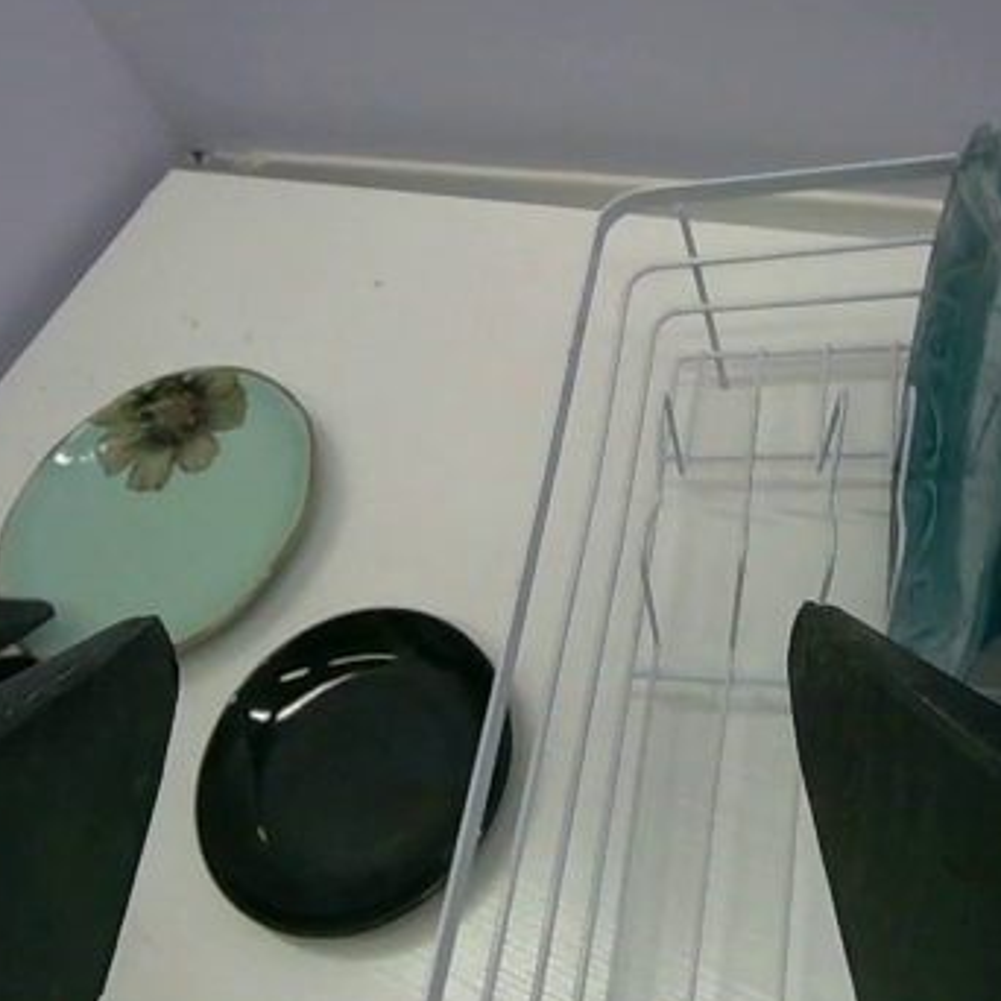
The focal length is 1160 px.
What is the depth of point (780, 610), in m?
0.49
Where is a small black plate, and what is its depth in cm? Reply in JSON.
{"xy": [346, 771], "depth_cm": 51.0}
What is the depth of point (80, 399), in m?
0.73
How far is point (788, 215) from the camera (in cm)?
63.2
